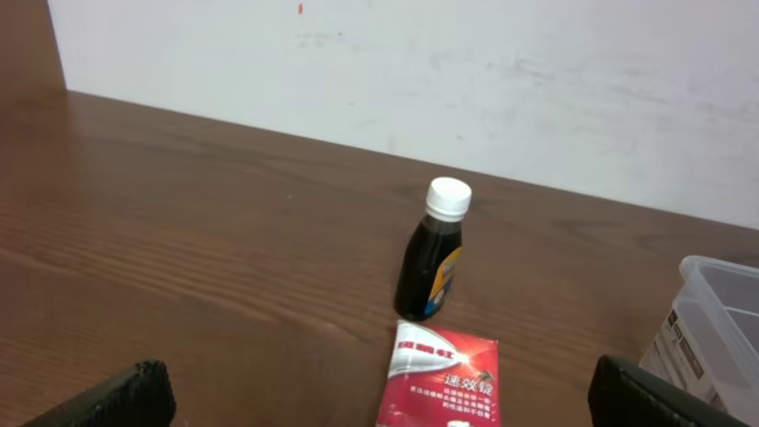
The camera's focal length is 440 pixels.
If the box seen at [725, 350] were picked up and set down at the red packet, which way would it have moved across the image: left or right? left
Which lateral side of the fingertips, as seen in the photo, is the bottle on? right
Hey, in this wrist-cam shot, is the bottle down or up from the red packet? up
In the image, is the box seen at [725, 350] up or down from the red packet? up
